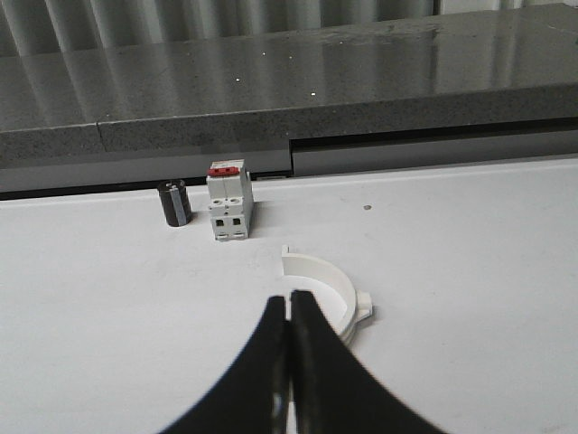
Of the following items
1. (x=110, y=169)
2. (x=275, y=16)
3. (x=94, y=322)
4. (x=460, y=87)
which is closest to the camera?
(x=94, y=322)

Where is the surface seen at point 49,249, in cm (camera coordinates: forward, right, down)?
(48.4, -25.6, 4.6)

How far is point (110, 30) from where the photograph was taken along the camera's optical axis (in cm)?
104.0

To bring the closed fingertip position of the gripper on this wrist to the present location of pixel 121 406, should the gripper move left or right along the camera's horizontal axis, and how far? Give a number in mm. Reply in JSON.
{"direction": "left", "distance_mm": 113}

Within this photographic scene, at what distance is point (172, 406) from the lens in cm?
29.7

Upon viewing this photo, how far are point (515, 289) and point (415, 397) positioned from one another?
13.7 cm

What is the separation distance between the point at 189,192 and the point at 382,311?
0.312 metres

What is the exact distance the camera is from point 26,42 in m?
0.974

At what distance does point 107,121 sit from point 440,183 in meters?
0.401

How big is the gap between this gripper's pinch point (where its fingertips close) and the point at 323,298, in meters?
0.259

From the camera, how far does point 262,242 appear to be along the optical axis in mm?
452

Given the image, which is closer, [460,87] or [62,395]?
[62,395]

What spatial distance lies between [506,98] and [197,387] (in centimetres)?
43.7

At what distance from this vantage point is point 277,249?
1.444 feet

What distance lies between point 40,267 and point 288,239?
0.831ft

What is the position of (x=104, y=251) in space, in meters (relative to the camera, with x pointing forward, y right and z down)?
(0.469, -0.190, 0.047)

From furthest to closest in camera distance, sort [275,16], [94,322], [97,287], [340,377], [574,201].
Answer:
[275,16] > [574,201] > [97,287] > [94,322] > [340,377]

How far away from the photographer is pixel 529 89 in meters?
0.495

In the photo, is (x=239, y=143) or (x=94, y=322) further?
(x=239, y=143)

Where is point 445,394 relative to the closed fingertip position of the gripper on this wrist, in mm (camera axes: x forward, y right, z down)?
(166, 98, 86)

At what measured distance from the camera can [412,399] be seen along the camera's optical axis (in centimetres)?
28.2

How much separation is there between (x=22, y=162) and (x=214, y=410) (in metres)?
0.615

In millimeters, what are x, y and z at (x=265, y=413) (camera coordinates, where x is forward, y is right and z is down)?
(65, -3, 30)

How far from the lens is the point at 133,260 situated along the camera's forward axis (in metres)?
0.448

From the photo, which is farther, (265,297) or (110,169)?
(110,169)

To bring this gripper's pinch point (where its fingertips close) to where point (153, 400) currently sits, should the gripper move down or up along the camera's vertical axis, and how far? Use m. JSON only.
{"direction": "down", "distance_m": 0.099}

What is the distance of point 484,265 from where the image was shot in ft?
1.270
